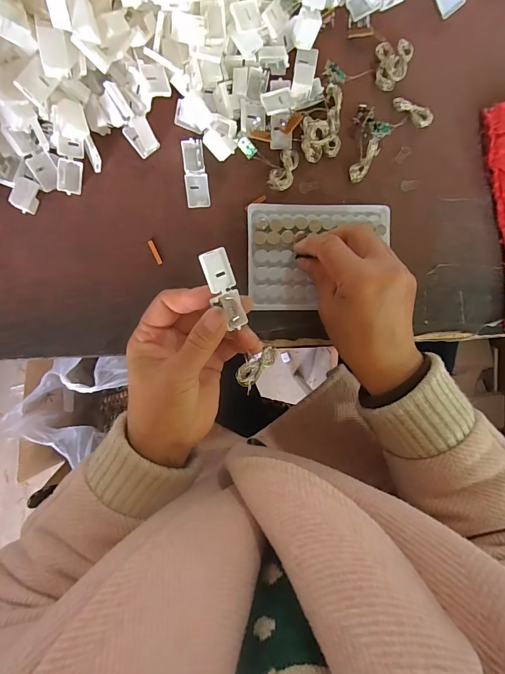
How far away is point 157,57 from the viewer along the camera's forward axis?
0.915 ft

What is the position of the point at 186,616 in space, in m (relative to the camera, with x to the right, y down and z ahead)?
(-0.033, 0.140, 0.179)

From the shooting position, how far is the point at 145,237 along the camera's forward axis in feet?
1.055

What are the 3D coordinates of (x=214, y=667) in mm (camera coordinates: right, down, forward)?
(-17, 147, 160)

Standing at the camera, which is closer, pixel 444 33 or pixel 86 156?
pixel 86 156

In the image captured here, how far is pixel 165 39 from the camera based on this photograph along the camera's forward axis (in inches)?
11.56

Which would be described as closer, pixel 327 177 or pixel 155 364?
pixel 155 364

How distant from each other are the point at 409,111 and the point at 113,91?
258mm

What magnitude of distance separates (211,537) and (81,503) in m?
0.114

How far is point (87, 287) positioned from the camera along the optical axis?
0.323 m

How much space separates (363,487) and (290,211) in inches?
9.20

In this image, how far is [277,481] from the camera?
0.750 feet

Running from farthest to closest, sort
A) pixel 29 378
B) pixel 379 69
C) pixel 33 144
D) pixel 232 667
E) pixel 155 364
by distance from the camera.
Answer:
pixel 29 378 → pixel 379 69 → pixel 33 144 → pixel 155 364 → pixel 232 667

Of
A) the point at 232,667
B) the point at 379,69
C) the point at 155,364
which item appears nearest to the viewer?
the point at 232,667

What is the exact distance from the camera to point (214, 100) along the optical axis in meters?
0.312

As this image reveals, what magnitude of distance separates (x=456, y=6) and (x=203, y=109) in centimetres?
25.3

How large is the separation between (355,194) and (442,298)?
127mm

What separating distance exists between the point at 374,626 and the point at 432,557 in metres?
0.065

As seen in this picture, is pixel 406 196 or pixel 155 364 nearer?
pixel 155 364

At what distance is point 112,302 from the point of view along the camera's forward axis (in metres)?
0.325

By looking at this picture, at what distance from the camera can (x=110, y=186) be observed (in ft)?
1.040

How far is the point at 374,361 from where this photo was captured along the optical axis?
0.882 feet

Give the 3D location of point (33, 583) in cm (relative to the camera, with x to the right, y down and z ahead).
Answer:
(-16.2, 18.3, 26.6)
